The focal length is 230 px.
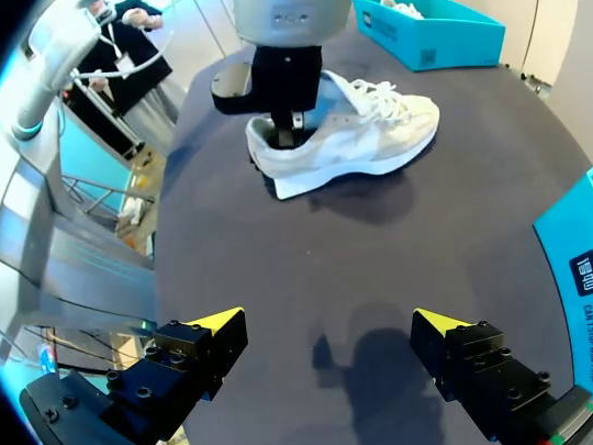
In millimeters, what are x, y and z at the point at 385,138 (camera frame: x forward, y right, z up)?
(275, 115, 112)

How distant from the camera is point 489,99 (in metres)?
0.308

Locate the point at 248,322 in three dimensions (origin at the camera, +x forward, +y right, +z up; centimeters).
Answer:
(29.4, -6.9, -13.6)

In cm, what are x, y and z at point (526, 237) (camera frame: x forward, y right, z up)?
(20.4, 32.0, -1.9)

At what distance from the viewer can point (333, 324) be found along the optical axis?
25.9 cm

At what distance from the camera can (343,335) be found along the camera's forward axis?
0.818 feet

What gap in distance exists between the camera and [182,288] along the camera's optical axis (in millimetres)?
353

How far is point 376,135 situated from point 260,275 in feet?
0.800

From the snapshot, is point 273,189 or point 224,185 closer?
point 273,189

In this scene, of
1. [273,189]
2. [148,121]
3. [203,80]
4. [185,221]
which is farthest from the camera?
[148,121]

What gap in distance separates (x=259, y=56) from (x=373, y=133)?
17.1 centimetres

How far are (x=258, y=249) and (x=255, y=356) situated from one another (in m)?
0.152

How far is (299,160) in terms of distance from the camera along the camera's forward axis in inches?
11.27

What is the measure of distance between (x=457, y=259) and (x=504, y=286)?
0.266 feet

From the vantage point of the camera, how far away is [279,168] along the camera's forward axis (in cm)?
30.1

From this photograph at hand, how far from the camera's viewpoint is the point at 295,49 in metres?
0.159

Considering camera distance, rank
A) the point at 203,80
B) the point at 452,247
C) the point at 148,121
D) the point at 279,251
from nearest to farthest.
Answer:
the point at 452,247, the point at 279,251, the point at 203,80, the point at 148,121

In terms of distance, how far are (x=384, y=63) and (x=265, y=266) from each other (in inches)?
20.80

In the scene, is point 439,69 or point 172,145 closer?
point 439,69

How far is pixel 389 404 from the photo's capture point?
194 millimetres

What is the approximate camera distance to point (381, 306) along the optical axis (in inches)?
9.78

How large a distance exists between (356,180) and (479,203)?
7.36 inches

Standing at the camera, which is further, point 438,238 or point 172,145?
point 172,145
